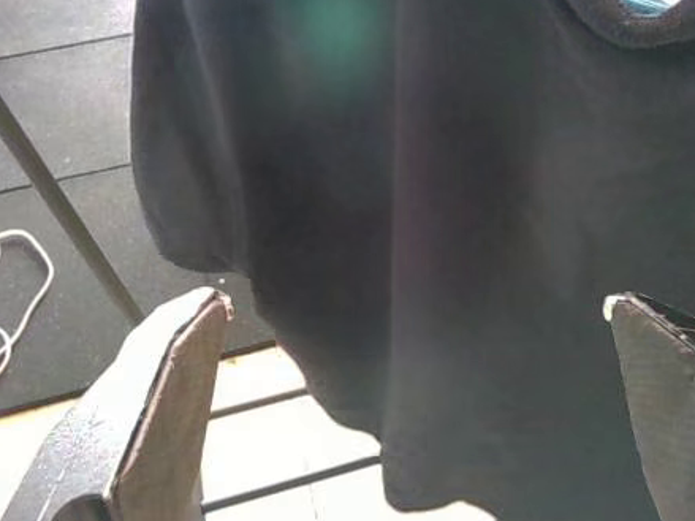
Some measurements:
1. Depth-wise, which is further back, pixel (62, 442) or pixel (174, 252)?
(A) pixel (174, 252)
(B) pixel (62, 442)
A
2. Depth-wise, which is further back, pixel (54, 360) or pixel (79, 452)?
(A) pixel (79, 452)
(B) pixel (54, 360)
B
3. Depth-wise, which is further back, pixel (660, 456) or pixel (163, 124)?
(A) pixel (163, 124)
(B) pixel (660, 456)
A
